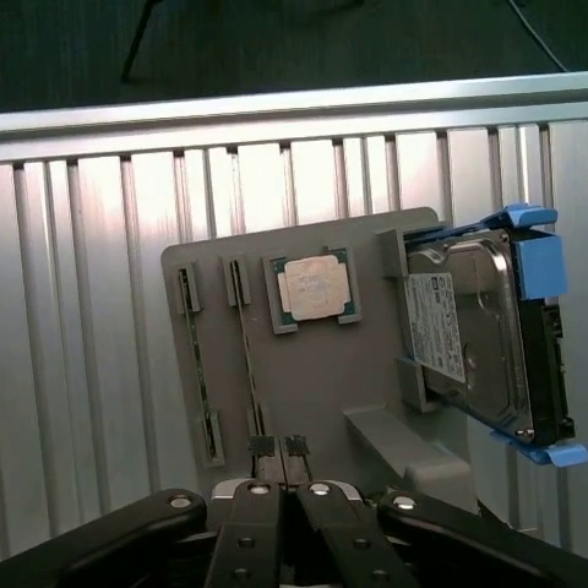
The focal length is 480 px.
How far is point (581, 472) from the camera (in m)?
0.38
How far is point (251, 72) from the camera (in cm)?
116.9
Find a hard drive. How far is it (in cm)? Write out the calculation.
Pixel: (485, 342)
Endpoints: (473, 233), (498, 431)
Apparent size = √((498 − 473)² + (431 − 233)²) = 200 px
Real size ≈ 10.0 cm
Depth = focal length × real size / apparent size = 480 × 10.0 / 200 = 24.0 cm
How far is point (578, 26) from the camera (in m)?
1.20
